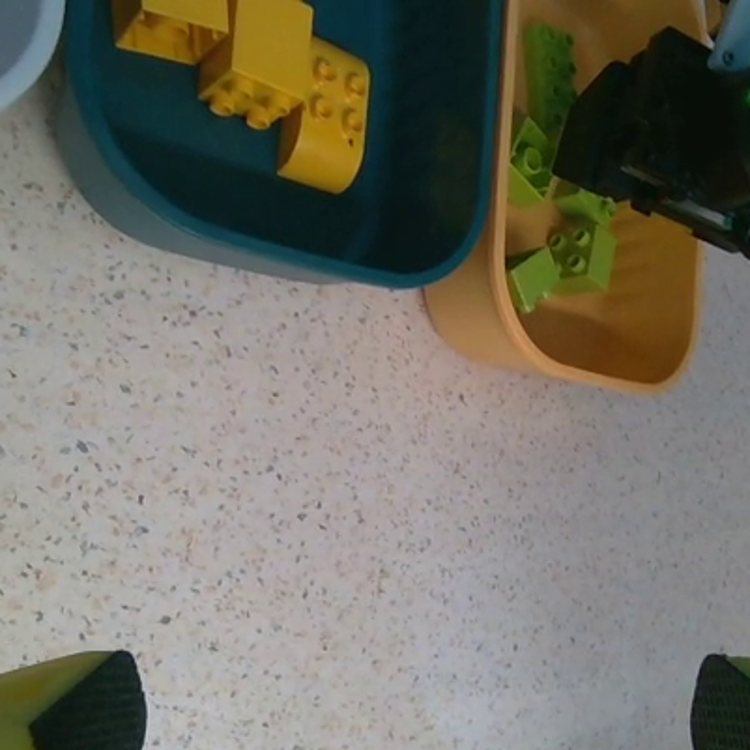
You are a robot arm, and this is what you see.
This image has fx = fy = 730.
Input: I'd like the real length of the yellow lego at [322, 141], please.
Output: I make the yellow lego at [322, 141] about 2.3 inches.
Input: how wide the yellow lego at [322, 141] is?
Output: Around 1.1 inches, I'd say.
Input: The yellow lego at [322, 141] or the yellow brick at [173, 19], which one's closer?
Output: The yellow brick, by the look of it.
